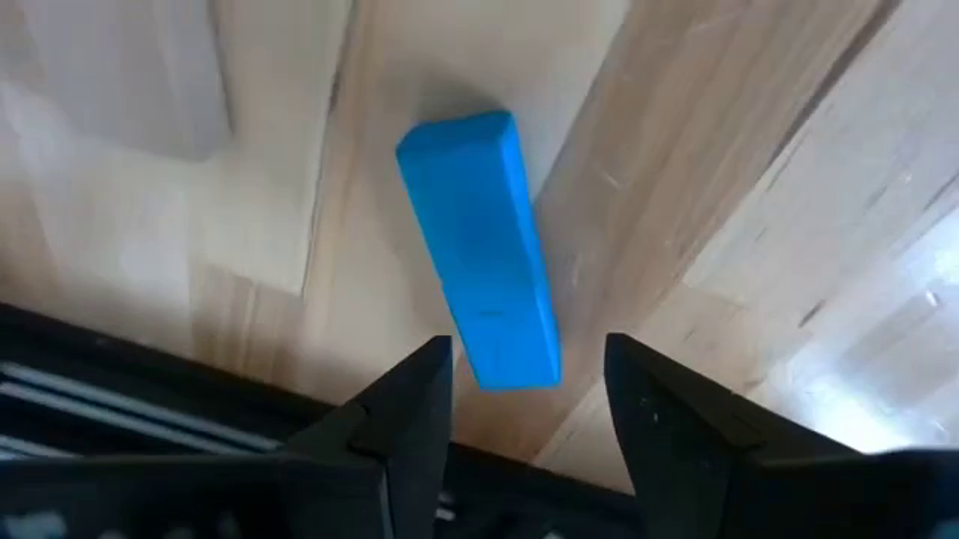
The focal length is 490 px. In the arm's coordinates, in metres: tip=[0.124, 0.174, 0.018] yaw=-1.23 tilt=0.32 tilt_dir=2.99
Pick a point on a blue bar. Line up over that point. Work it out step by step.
Blue bar: pixel (480, 247)
Where the gripper would land: (542, 303)
Gap right in the picture ≈ -0.016 m
Gap up in the picture ≈ 0.016 m
Picture right, in the arm's axes = (cos(yaw), sin(yaw)) = (cos(-1.23), sin(-1.23)) = (0.334, -0.942)
Picture up, in the arm's axes = (-sin(yaw), cos(yaw)) = (0.942, 0.334)
Move = gap right × picture right + gap up × picture up = -0.016 × (0.334, -0.942) + 0.016 × (0.942, 0.334) = (0.010, 0.020) m
Target = tip + move = (0.124, 0.174) + (0.010, 0.020) = (0.134, 0.194) m
Length of the move = √(0.010² + 0.020²) = 0.022 m
Lined up already (within 0.02 m)? 0.022 ≥ 0.02, so no
